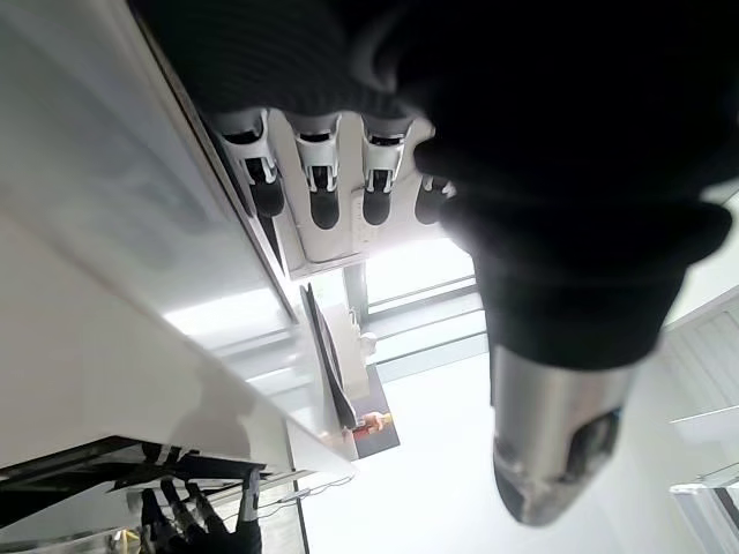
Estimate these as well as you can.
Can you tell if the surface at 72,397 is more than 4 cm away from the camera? Yes.
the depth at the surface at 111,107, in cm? 8.1 cm.
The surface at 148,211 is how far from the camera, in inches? 3.7 in.
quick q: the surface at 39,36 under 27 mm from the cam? No.
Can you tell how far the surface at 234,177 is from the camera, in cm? 14.4 cm.
